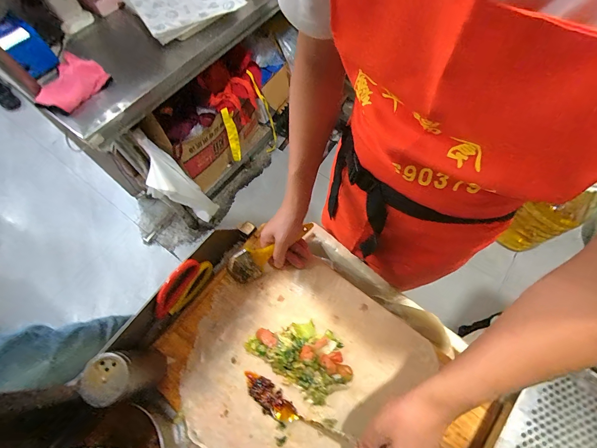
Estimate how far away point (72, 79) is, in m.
0.70
